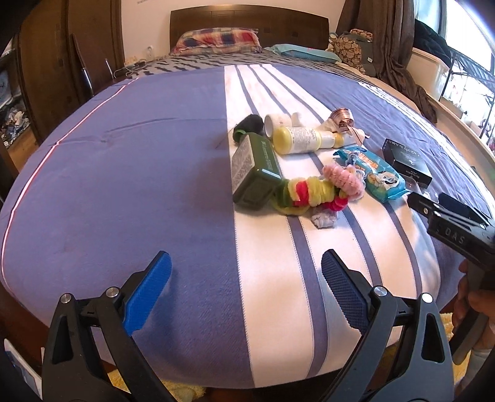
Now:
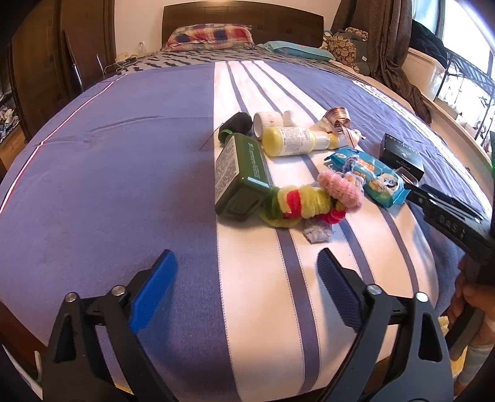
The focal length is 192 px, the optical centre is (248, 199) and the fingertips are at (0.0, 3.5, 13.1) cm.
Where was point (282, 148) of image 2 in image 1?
[291, 146]
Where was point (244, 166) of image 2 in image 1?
[258, 160]
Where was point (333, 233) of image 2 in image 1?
[337, 219]
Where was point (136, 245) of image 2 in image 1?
[159, 231]
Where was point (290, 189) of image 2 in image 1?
[299, 180]
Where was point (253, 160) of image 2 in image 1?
[266, 155]
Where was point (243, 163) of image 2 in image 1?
[258, 157]
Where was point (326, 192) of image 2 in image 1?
[330, 182]
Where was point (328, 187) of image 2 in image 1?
[332, 177]
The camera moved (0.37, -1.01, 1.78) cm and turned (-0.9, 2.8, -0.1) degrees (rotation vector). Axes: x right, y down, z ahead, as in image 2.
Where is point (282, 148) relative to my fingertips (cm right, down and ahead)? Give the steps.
In image 1: (291, 146)
Lens distortion: small
Corrected for the turn = (291, 146) rotated by (0.9, -2.8, 0.1) degrees = (282, 143)
Parallax in y = 143 − 148 = -5 px, too small to triangulate
Depth ≈ 18.0 cm
Right of the camera ≈ 3.3 cm
Down from the camera ≈ -5.0 cm
From the fingertips = (right, down, depth) − fingertips = (3.3, -5.0, 18.0) − (0.0, 3.5, 13.1) = (3.3, -8.5, 4.9) cm
Is that point where the fingertips would close? no
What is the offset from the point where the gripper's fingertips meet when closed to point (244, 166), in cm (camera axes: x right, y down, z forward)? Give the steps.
In image 1: (258, 160)
Lens distortion: small
Corrected for the turn = (258, 160) rotated by (0.9, -2.8, 0.1) degrees = (249, 157)
Parallax in y = 157 − 166 = -9 px, too small to triangulate
Depth ≈ 12.3 cm
Right of the camera = (x − centre x) × depth ÷ focal length = (244 − 248) × 12.3 ÷ 192 = -0.3 cm
Down from the camera = (y − centre y) × depth ÷ focal length = (166 − 199) × 12.3 ÷ 192 = -2.1 cm
From the fingertips = (right, down, depth) − fingertips = (-0.3, -2.1, 12.3) − (0.0, 3.5, 13.1) = (-0.3, -5.6, -0.8) cm
Is that point where the fingertips would close? no
